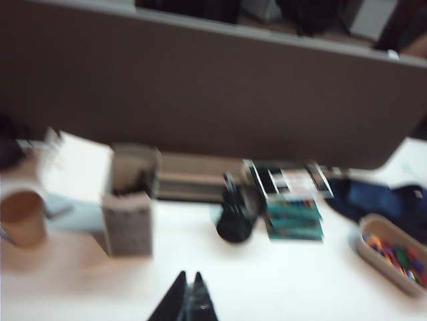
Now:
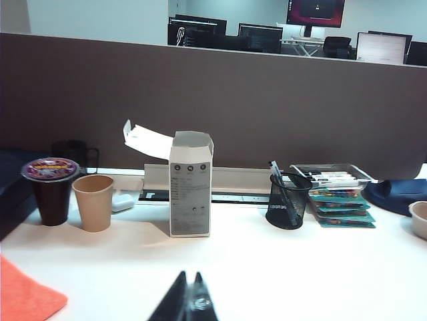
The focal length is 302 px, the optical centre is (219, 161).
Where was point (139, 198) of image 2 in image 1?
hidden
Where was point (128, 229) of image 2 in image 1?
[66, 245]
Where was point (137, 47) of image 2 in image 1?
[64, 16]
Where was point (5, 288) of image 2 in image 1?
out of view
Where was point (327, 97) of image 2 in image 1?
[305, 94]
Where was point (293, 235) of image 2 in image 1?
[239, 253]
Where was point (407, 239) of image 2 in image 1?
[349, 260]
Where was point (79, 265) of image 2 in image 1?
[10, 301]
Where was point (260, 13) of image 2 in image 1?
out of view
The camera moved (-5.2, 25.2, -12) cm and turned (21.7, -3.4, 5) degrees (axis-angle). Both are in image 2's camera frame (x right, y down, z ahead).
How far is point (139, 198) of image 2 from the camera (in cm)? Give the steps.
Match in image 1: hidden, so can't triangulate
Depth ≈ 72.5 cm
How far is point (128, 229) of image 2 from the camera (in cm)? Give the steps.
Match in image 1: (66, 245)
Lens distortion: small
Corrected for the turn = (66, 245) rotated by (-21.7, 3.4, -5) degrees = (73, 401)
Parallax in y = 401 − 229 = 172 px
Pixels from centre = 401 − 161 = 240 px
Depth = (focal length × move down − pixels from centre × move ahead) / parallax = (302 × 25.2 − 240 × (-12)) / 172 = (7610.4 − (-2880)) / 172 = 10490.4 / 172 = 61.0 cm
